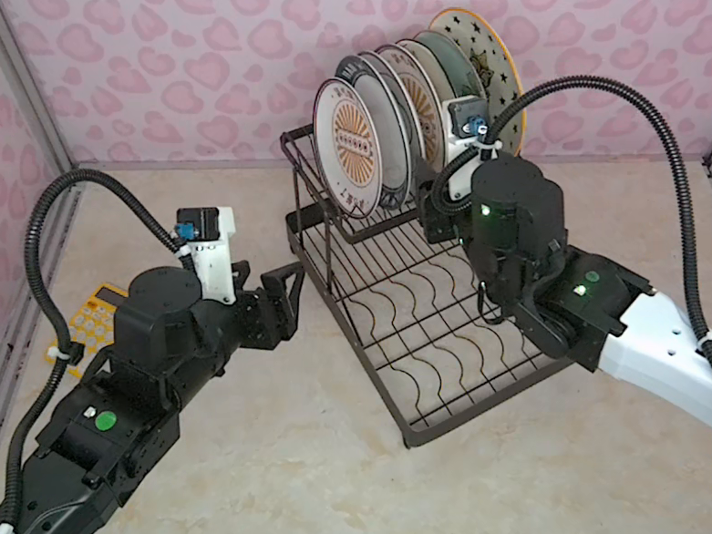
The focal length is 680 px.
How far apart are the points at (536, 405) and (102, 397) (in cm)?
60.9
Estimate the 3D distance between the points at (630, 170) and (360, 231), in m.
0.639
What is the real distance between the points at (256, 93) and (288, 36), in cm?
12.5
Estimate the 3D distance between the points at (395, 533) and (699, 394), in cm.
48.0
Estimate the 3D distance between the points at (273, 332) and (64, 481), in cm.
21.8
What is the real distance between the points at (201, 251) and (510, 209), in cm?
27.9
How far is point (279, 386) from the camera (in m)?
0.961
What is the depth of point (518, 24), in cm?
106.4
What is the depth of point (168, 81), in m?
1.133
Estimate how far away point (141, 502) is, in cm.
85.7
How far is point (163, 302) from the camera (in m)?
0.525
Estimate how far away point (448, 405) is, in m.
0.915
